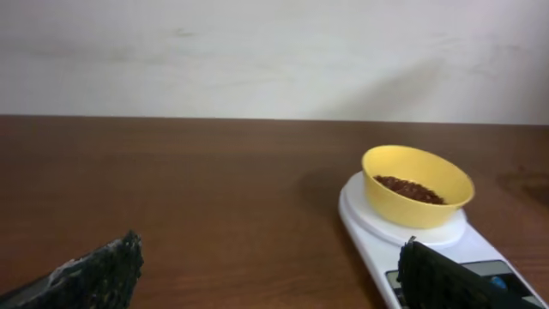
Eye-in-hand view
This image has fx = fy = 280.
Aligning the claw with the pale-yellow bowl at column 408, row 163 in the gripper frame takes 18.1 centimetres to the right and 10.3 centimetres down.
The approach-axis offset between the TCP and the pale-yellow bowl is 26.1 centimetres.
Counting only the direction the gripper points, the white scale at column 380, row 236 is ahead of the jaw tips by 16.9 centimetres.
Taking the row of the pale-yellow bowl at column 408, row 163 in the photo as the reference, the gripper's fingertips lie below it.
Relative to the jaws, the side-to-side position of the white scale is 11.9 centimetres to the right.
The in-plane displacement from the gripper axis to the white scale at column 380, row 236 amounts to 11.9 centimetres to the right and 14.7 centimetres down.
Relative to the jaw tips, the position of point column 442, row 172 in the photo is higher.
